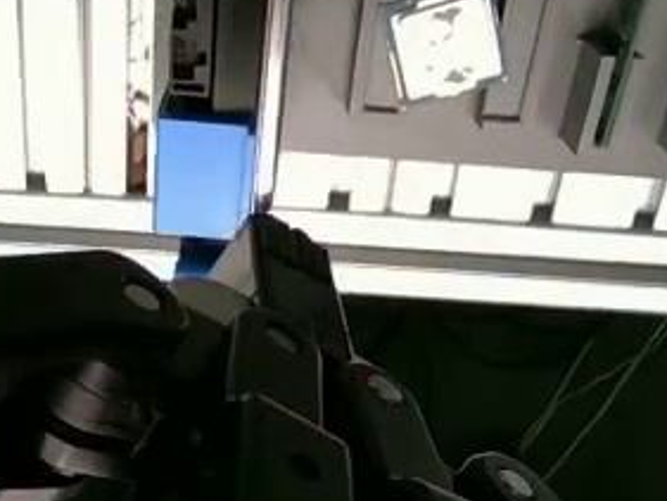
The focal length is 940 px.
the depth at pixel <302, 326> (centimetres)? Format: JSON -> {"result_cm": 13.3}
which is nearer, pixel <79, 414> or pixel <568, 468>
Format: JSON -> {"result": "pixel <79, 414>"}
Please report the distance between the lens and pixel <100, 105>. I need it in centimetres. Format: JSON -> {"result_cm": 35.3}
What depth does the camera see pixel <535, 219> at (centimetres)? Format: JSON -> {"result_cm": 39.0}
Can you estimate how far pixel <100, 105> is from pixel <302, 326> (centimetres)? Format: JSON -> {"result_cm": 24.4}
